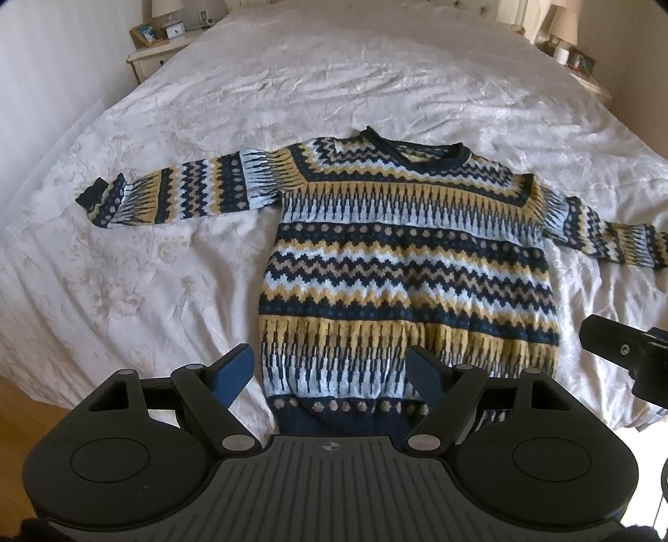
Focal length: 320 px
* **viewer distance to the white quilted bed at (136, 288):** 13.3 in
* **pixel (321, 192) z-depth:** 17.2 in
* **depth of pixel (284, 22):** 40.0 in
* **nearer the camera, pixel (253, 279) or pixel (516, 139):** Pixel (253, 279)
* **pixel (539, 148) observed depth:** 21.2 in
